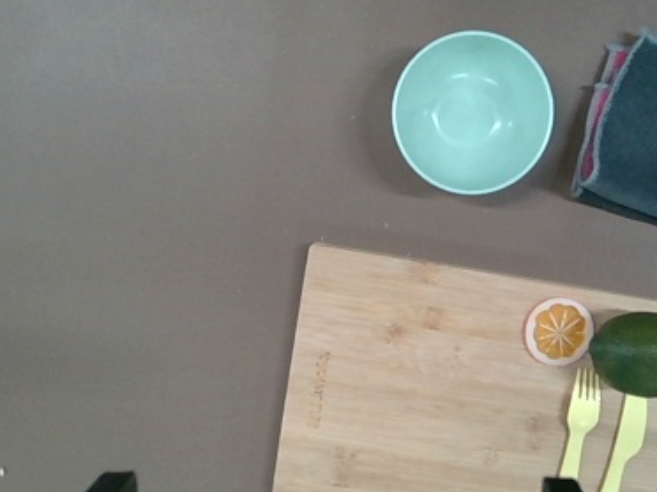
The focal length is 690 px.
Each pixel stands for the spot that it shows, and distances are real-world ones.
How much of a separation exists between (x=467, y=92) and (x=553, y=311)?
0.628 feet

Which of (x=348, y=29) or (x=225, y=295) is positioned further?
(x=225, y=295)

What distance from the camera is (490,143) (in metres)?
0.536

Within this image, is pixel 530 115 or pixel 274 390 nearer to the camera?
pixel 530 115

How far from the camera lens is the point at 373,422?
1.897 ft

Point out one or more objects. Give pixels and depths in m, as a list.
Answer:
- cutting board [405, 401]: 0.573 m

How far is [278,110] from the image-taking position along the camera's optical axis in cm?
56.7

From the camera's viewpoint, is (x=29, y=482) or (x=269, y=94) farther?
(x=29, y=482)

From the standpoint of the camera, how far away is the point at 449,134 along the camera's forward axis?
1.776ft

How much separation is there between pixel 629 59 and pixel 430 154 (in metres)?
0.174

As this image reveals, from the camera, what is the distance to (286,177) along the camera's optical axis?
57.3 centimetres

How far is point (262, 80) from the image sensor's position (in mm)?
565

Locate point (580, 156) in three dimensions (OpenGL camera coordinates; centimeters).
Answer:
(20.2, 7.2, -53.1)

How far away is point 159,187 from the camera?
58.5cm

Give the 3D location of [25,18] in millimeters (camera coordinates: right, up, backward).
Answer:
(-246, 186, -578)

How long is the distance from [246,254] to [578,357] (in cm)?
29.0

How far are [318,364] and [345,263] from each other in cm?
8.8

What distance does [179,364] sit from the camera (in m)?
0.602
